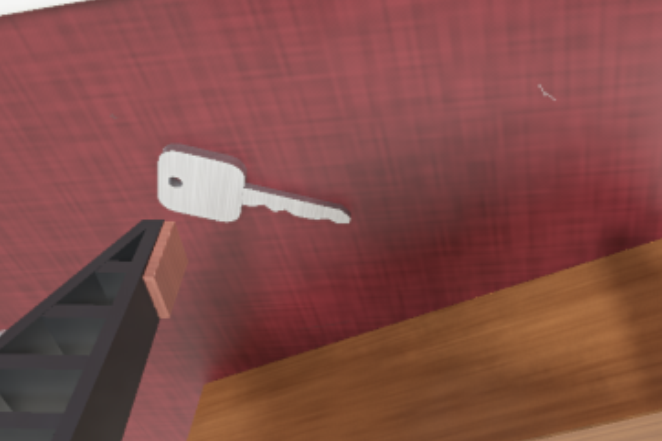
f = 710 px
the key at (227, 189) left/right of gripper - Left.
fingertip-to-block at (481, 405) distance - 7 cm.
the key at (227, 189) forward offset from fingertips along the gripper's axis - 5 cm.
